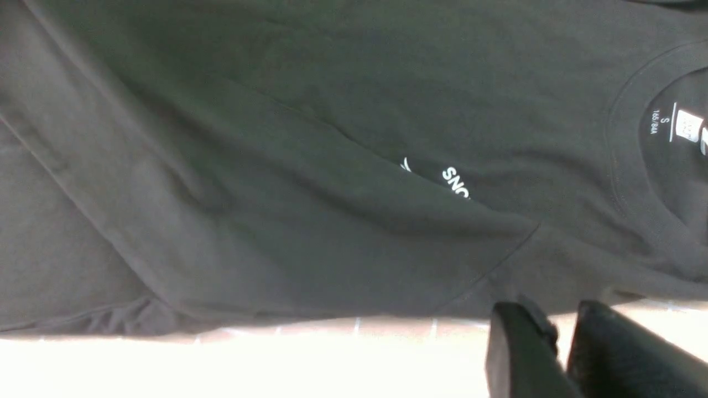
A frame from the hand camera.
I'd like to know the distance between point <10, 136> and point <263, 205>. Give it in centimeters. approx. 18.9 cm
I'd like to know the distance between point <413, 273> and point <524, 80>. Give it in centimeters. approx. 16.4 cm
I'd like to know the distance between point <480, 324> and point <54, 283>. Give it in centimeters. approx. 27.6 cm
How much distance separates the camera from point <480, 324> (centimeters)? approx. 32.0 cm
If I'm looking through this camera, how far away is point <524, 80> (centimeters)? approx. 36.7 cm
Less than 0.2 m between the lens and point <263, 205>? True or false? false
